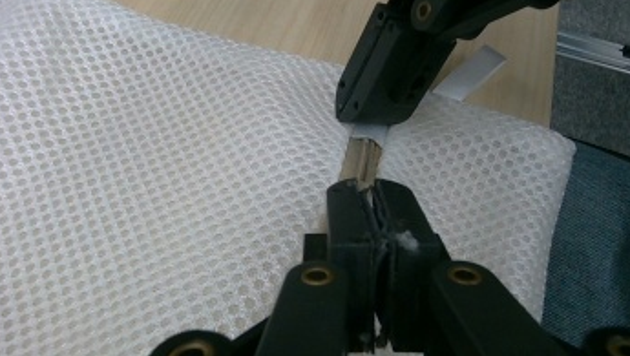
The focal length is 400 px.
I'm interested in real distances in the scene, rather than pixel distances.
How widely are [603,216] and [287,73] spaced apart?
0.174 meters

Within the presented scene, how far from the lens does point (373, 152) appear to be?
140mm

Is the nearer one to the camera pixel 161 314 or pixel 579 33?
pixel 161 314

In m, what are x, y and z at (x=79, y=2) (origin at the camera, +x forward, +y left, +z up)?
(0.165, 0.095, 0.071)

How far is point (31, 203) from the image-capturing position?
13.4cm

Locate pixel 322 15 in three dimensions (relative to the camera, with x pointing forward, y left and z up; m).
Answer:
(0.179, -0.004, 0.073)

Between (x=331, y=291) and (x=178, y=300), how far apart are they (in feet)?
0.229

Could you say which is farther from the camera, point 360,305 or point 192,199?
point 192,199

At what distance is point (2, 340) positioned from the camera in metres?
0.115

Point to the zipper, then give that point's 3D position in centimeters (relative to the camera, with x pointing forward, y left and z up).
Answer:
(362, 159), at (13.9, -1.7, 0.6)

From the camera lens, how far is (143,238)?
129mm

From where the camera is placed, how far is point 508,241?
122mm

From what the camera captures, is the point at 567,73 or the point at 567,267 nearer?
the point at 567,267

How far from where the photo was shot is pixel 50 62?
0.153 m

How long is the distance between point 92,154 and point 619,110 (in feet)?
4.130

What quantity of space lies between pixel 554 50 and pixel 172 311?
185mm

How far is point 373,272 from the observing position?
0.078 m

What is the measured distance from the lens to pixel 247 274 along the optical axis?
0.122m
